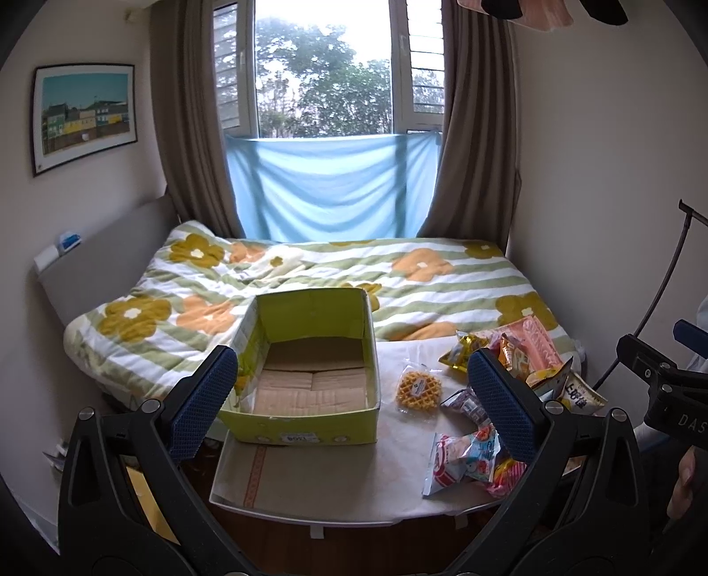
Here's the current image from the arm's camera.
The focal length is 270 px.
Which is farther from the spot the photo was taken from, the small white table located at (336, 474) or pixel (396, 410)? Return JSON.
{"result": "pixel (396, 410)"}
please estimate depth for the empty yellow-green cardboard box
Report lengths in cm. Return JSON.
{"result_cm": 52.2}
